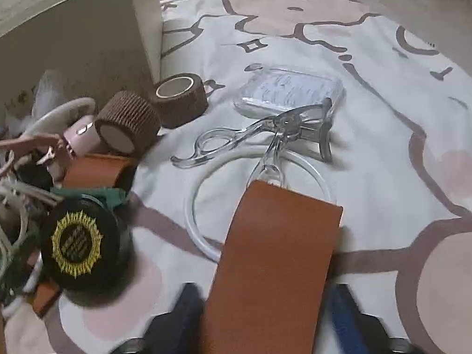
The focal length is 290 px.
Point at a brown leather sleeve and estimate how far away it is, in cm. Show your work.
Pixel: (258, 328)
Opposite edges: (209, 295), (318, 316)
Size in pixels = √((318 - 209)² + (316 - 295)²) = 111 px
True size ≈ 4.3 cm
Depth = focal length × true size / size in pixels = 290 × 4.3 / 111 = 11.2 cm
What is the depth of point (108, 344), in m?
0.107
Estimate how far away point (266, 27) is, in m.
0.303
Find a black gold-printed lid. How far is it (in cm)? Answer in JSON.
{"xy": [81, 240], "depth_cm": 11.5}
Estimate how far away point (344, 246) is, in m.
0.135
